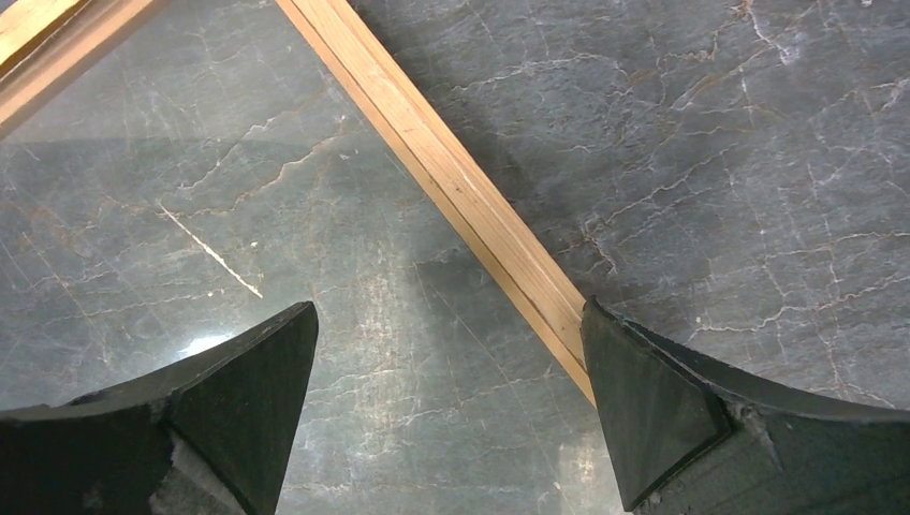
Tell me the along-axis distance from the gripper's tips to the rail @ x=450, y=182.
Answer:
About 4.1 cm.
